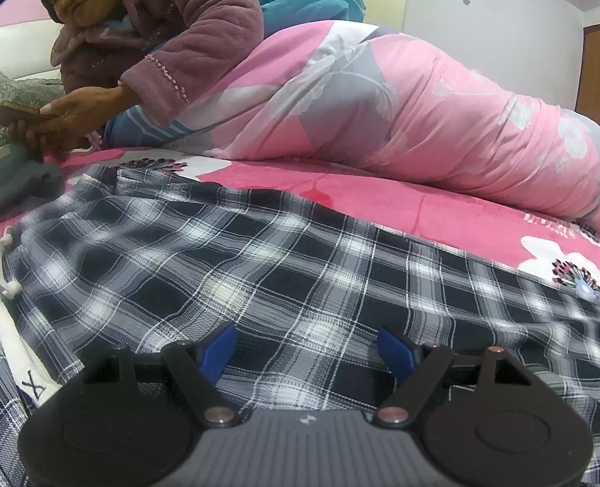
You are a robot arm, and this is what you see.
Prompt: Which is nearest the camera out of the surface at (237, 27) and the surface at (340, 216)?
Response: The surface at (340, 216).

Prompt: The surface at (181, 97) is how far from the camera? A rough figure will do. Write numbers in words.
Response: Thirty-five centimetres.

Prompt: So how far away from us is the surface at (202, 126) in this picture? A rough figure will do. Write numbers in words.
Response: Forty-three centimetres.

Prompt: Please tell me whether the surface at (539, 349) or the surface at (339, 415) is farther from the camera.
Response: The surface at (539, 349).

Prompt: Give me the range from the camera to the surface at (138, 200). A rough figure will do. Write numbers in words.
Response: Twenty-five centimetres.

